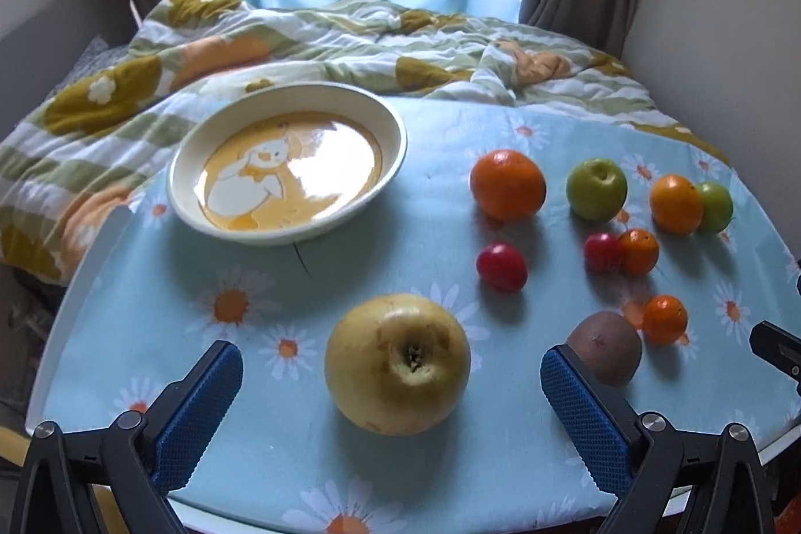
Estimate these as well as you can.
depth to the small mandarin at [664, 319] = 0.185 m.
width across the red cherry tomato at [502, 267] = 0.033 m.
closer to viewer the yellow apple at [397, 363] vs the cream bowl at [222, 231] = The yellow apple.
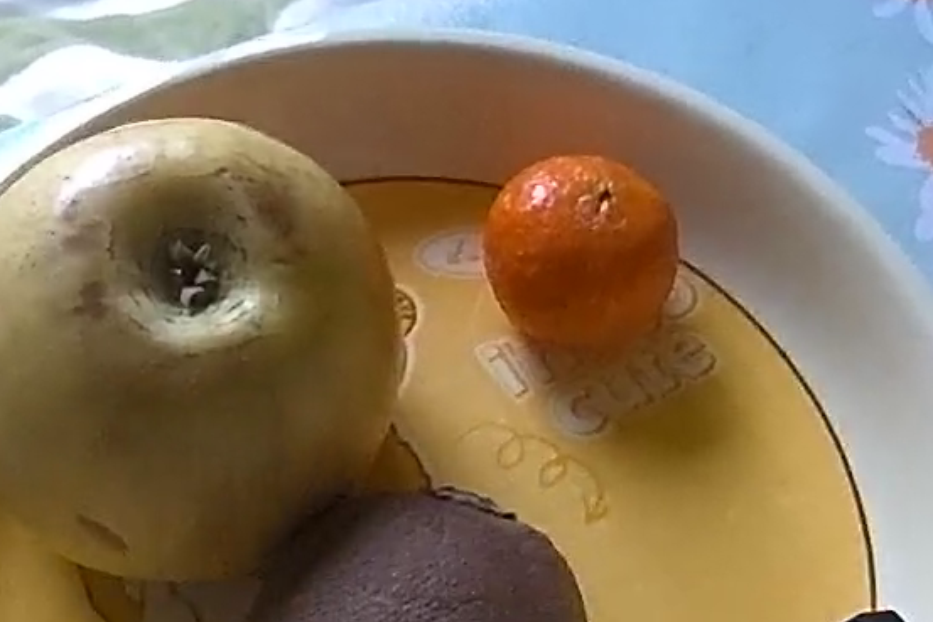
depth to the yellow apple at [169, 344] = 0.131 m.
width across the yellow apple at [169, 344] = 0.064 m.
